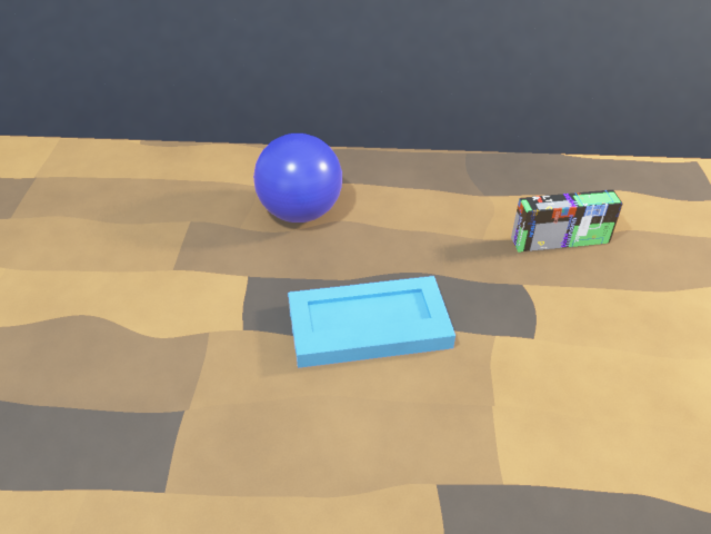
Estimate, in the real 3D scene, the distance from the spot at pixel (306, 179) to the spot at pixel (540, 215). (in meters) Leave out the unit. 0.168
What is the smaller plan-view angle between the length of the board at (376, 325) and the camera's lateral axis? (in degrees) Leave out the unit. 10
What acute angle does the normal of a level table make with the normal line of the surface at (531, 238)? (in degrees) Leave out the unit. 90
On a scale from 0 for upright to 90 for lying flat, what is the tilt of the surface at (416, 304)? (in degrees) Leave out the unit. 90
